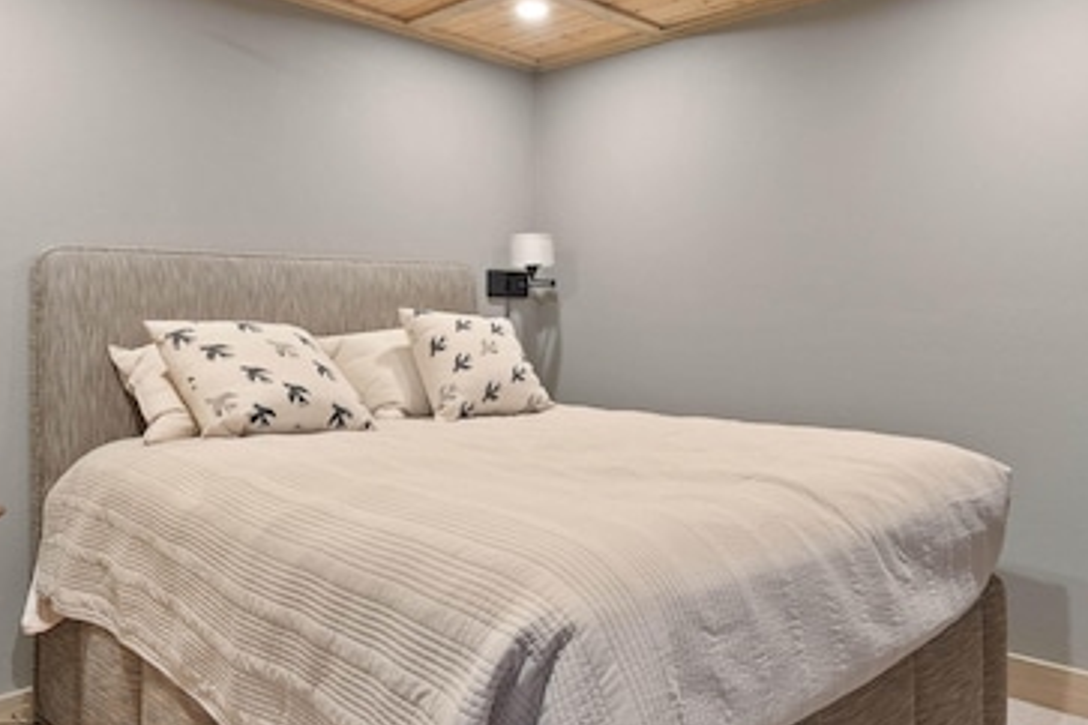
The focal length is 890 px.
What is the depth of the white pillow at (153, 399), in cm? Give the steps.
Edge pixels: (133, 346), (173, 440)
Physical span ≈ 29.9 cm
Span in pixels = √((173 - 133)² + (440 - 346)²) = 102 px
Depth = focal length · physical span / span in pixels = 890 · 29.9 / 102 = 260.9 cm
